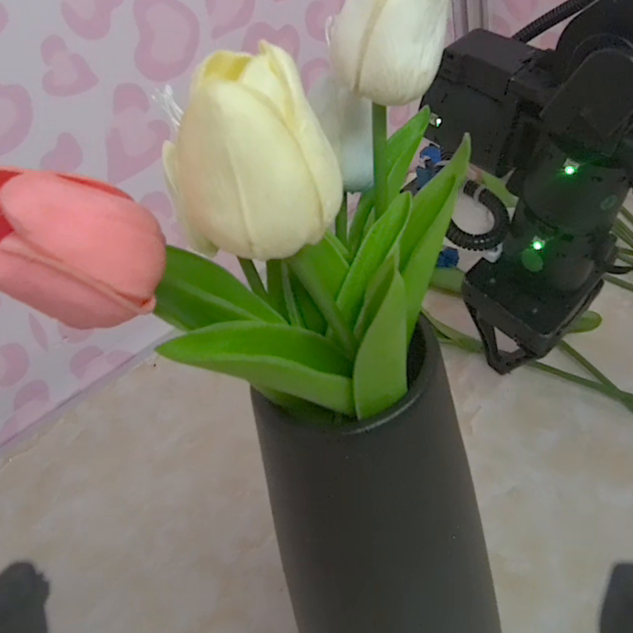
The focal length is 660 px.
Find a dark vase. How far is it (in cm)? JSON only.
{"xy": [370, 487], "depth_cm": 22.3}
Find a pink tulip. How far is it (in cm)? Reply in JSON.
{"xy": [74, 253], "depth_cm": 14.7}
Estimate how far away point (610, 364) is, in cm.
49.9
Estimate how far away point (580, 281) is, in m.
0.416
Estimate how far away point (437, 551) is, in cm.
24.7
